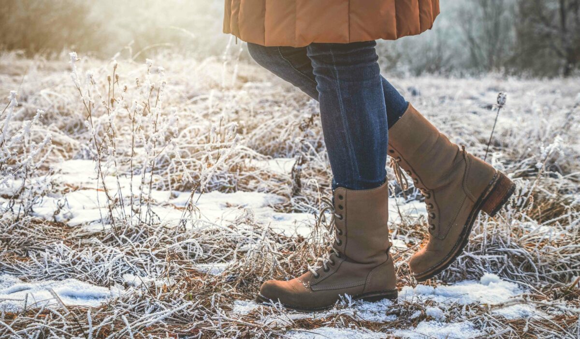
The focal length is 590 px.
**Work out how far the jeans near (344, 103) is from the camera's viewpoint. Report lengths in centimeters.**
108.2 cm.

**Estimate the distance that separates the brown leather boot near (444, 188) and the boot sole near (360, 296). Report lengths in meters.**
0.289 m.

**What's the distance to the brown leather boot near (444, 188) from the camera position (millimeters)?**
1242 mm.

